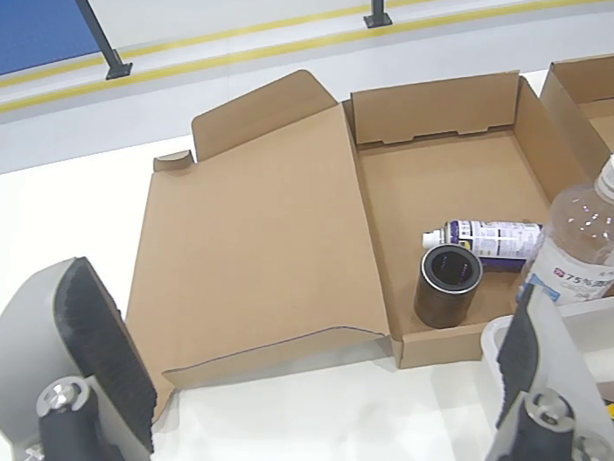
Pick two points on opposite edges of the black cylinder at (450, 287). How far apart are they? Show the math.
True size ≈ 4.8 cm
Opposite edges: (417, 281), (476, 292)
Size in the image = √((476 - 417)² + (292 - 281)²) = 60 px
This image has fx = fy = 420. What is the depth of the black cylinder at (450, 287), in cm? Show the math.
Depth = focal length × true size / size in the image = 420 × 4.8 / 60 = 33.6 cm
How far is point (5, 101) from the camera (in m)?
2.314
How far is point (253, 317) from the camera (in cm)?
39.2
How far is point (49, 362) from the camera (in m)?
0.094
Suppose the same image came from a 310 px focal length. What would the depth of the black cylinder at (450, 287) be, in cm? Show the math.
Depth = focal length × true size / size in the image = 310 × 4.8 / 60 = 24.8 cm
